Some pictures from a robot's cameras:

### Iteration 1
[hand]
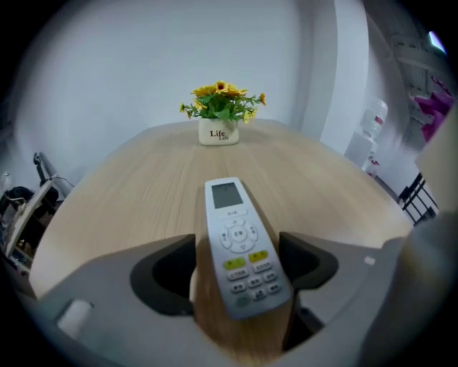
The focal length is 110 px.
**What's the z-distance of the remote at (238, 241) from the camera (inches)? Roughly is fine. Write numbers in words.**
Three inches.

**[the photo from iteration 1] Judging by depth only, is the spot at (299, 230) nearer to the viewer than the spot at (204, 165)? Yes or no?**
Yes.

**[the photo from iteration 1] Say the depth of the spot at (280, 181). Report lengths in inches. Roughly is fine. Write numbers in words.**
Seven inches.


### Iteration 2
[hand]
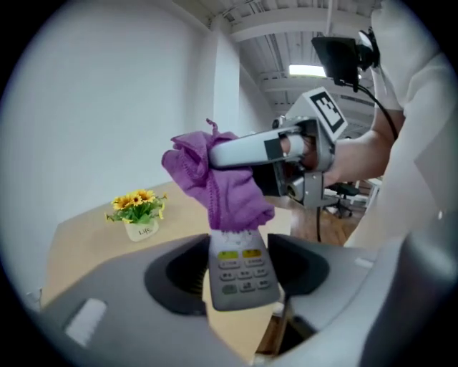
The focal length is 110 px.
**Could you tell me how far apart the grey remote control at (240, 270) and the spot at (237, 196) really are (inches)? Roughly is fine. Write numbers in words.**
Three inches.

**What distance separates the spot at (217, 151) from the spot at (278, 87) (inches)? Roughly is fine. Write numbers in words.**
One hundred forty-one inches.

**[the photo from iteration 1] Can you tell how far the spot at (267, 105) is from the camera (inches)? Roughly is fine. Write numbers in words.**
Twenty-six inches.

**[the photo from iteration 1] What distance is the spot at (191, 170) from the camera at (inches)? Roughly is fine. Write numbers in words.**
Seven inches.

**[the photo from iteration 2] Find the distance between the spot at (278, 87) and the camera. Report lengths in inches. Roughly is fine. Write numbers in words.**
Eighty-eight inches.

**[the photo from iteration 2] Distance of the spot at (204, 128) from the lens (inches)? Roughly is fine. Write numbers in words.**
Thirty-seven inches.

